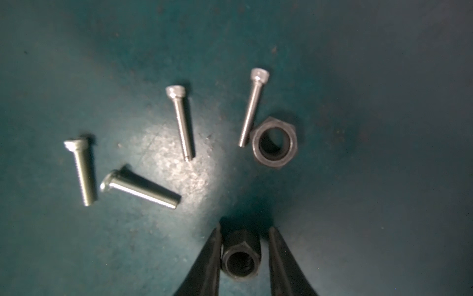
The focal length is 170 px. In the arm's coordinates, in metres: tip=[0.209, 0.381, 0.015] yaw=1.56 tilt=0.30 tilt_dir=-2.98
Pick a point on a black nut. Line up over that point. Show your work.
Black nut: at (241, 256)
Where the gripper would land: (240, 238)
Gap right in the image ≈ 0.000 m
Gap up in the image ≈ -0.008 m
Image right, in the arm's axes = (cos(yaw), sin(yaw)) = (cos(1.56), sin(1.56)) = (0.011, 1.000)
Image up, in the arm's axes = (-sin(yaw), cos(yaw)) = (-1.000, 0.011)
Move = gap right × image right + gap up × image up = 0.000 × (0.011, 1.000) + (-0.008) × (-1.000, 0.011) = (0.008, 0.000) m
Target = tip + move = (0.209, 0.381) + (0.008, 0.000) = (0.217, 0.381) m
Length of the move = √(0.008² + 0.000²) = 0.008 m
Lined up before moving (within 0.02 m)? 0.008 < 0.02, so yes
